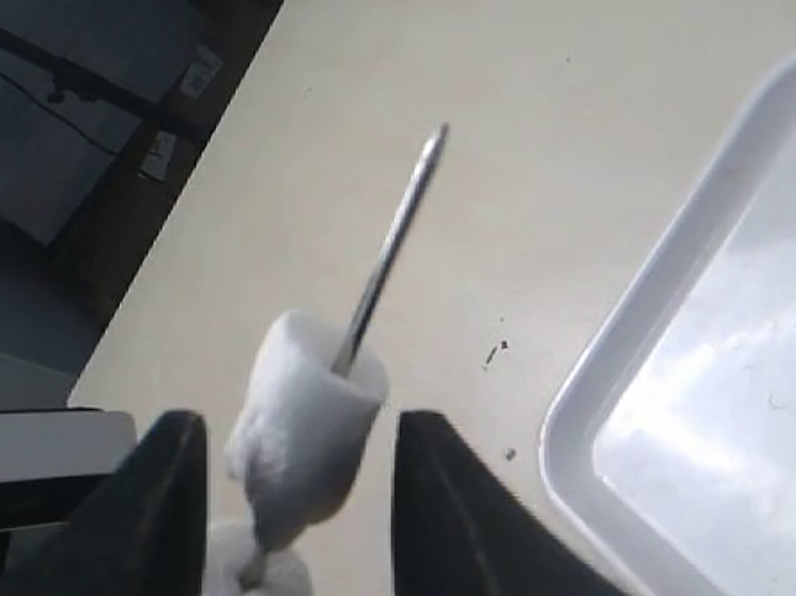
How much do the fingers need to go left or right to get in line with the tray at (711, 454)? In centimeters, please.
13.0cm right
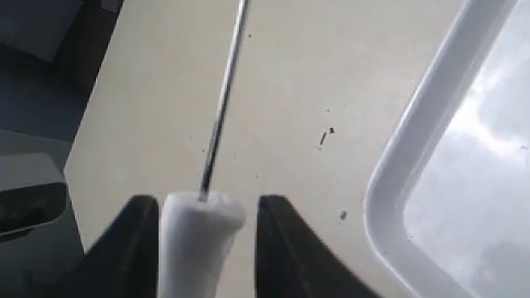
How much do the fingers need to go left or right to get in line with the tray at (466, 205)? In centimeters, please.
10.8cm right
